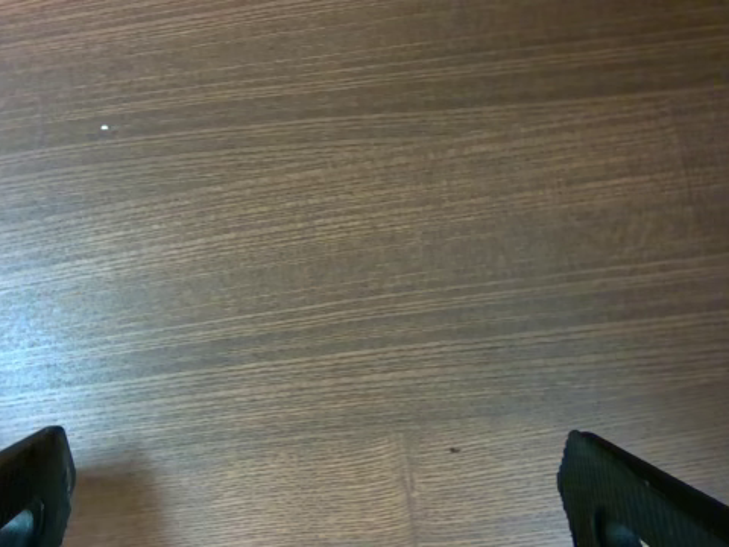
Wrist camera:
I need to know which is nearer the camera, point (489, 249) or point (699, 505).
Answer: point (699, 505)
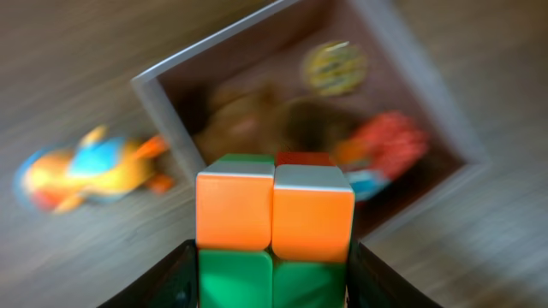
I need to know which is nearer the camera, point (512, 176) or point (230, 233).
Answer: point (230, 233)
